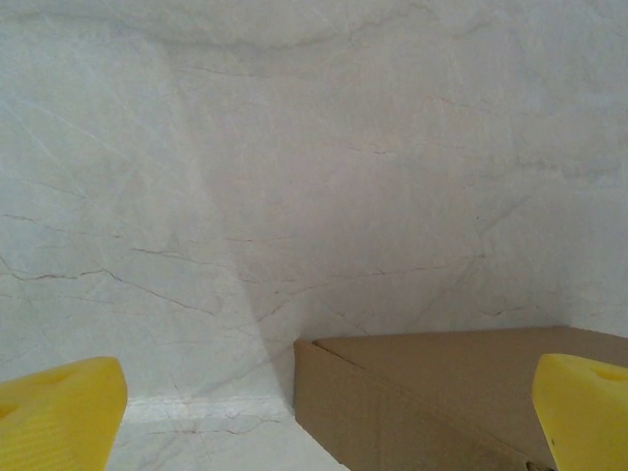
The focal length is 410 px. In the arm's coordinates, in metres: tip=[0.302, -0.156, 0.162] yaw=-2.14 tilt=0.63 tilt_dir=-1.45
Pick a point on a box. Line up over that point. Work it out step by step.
Box: pixel (432, 401)
Spot straight below the gripper: (194, 275)
Error right in the picture: about 0.068 m
Error up in the picture: about -0.040 m
Picture right, in the arm's axes = (cos(yaw), sin(yaw)) = (cos(-2.14), sin(-2.14)) = (-0.539, -0.842)
Picture up, in the arm's axes = (-sin(yaw), cos(yaw)) = (0.842, -0.539)
Move = error right * picture right + error up * picture up = 0.068 * (-0.539, -0.842) + (-0.040) * (0.842, -0.539) = (-0.070, -0.036) m
New position = tip + move = (0.302, -0.156) + (-0.070, -0.036) = (0.232, -0.192) m
Length of the move = sqrt((-0.070)^2 + (-0.036)^2) = 0.079 m
Lined up before moving (within 0.02 m)? 0.079 >= 0.02, so no
